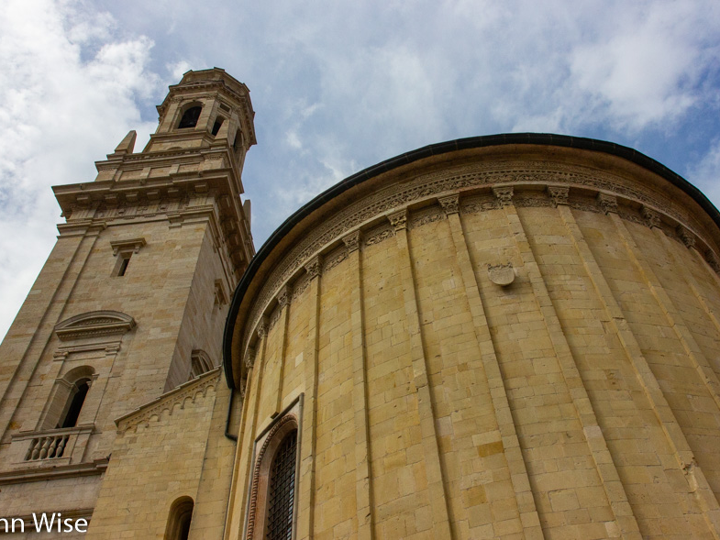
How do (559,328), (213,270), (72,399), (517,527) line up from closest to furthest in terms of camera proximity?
1. (517,527)
2. (559,328)
3. (72,399)
4. (213,270)

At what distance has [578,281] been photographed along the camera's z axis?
1135 centimetres

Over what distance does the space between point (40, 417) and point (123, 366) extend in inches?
102

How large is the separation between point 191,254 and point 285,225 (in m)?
10.1

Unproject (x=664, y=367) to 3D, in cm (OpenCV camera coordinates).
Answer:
(476, 152, 1001)

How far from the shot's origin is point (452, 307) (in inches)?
443

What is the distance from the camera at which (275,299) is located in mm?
15675

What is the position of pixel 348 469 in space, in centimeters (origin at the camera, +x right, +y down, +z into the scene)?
(-17, 309, 1004)

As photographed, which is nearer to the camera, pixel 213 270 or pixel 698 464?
pixel 698 464

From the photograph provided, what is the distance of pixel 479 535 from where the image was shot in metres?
8.16

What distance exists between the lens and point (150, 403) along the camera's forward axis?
1688 cm

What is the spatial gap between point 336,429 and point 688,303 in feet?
22.4

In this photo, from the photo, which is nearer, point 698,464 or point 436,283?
point 698,464

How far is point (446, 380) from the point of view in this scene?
1017 cm

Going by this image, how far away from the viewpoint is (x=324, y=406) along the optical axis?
11469 millimetres

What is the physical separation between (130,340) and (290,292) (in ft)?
27.5

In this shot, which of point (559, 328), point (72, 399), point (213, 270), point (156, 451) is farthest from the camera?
point (213, 270)

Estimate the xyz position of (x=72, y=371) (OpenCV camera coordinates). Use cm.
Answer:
(-891, 316, 2041)

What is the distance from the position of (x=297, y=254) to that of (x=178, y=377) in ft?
24.7

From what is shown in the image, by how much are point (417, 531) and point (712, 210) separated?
11.6m

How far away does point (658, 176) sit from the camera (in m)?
14.6

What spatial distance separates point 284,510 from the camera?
456 inches

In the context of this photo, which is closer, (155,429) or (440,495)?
(440,495)
